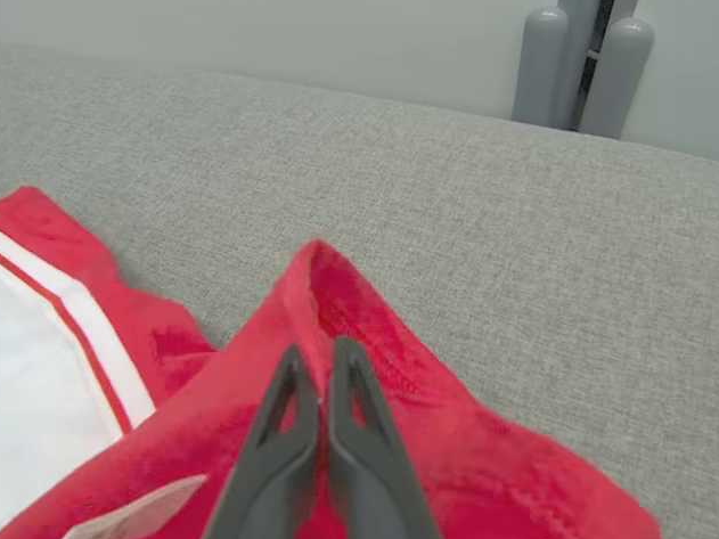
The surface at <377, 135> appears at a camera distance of 288 mm.
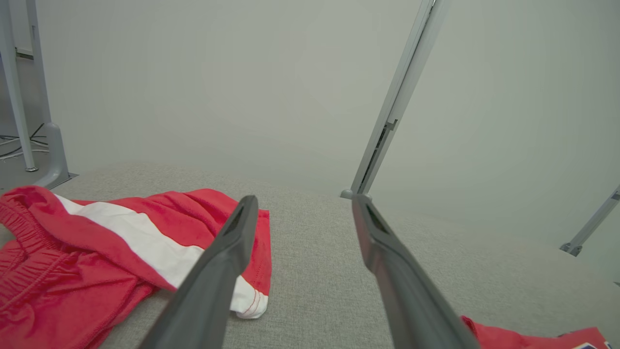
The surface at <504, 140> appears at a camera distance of 740 mm.
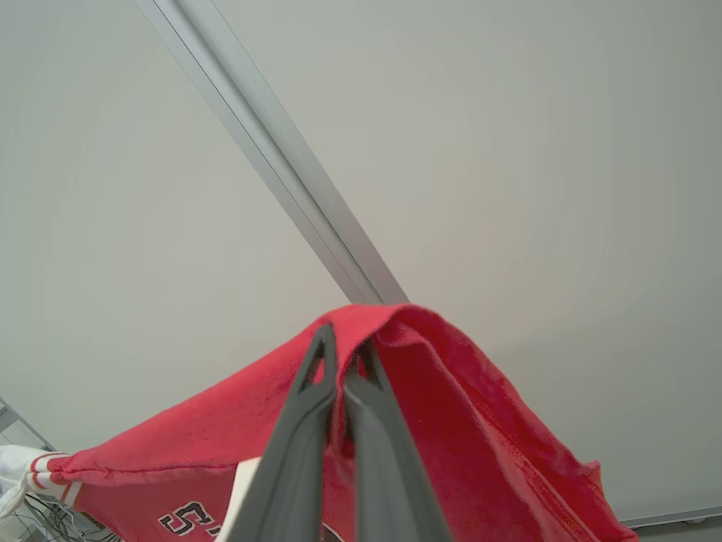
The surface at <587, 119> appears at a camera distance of 331 mm.
